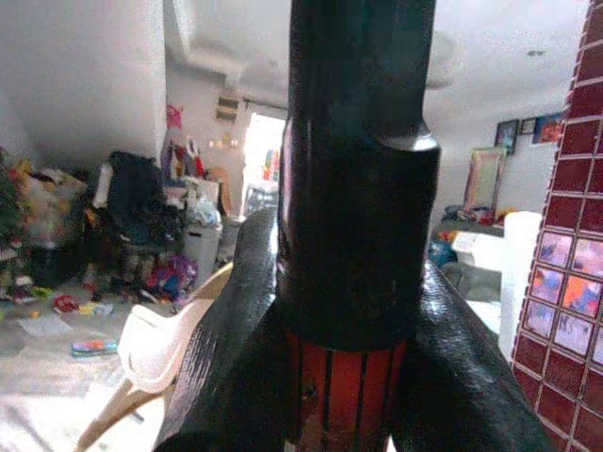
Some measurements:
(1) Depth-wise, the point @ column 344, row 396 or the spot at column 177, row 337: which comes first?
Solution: The point @ column 344, row 396
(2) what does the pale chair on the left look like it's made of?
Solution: plastic, by the look of it
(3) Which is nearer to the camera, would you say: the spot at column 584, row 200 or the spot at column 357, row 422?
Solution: The spot at column 357, row 422
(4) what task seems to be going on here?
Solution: hard to tell, no clear task is visible
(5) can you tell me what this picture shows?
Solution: a cluttered room with stuff scattered on the floor, a pale chair, a bright opening at the back and a dark red tiled surface on the right, with a big black and red object blocking the middle of the view.
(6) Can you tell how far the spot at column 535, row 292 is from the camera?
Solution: 21.8 in
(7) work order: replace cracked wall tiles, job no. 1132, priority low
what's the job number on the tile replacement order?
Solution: 1132
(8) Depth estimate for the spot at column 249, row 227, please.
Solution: 3.3 in
